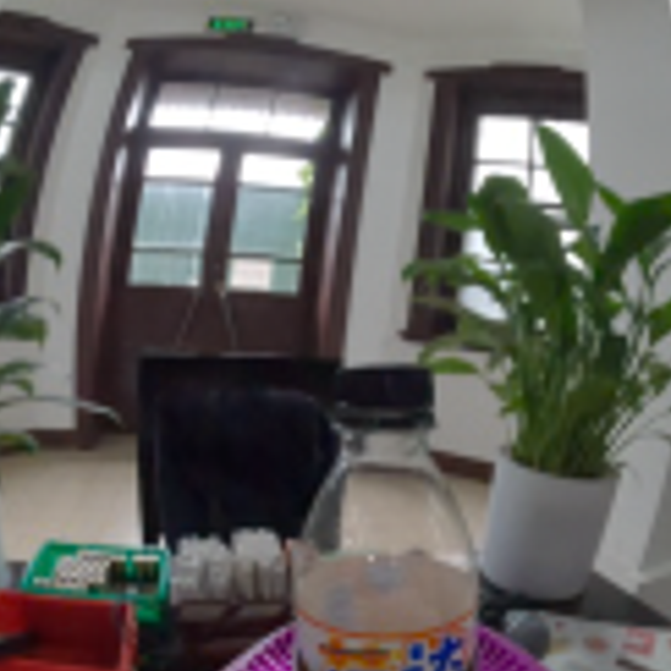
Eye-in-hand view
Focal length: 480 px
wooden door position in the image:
[222, 206]
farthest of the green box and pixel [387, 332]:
Pixel [387, 332].
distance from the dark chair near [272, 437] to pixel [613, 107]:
141 cm.
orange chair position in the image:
No orange chair visible.
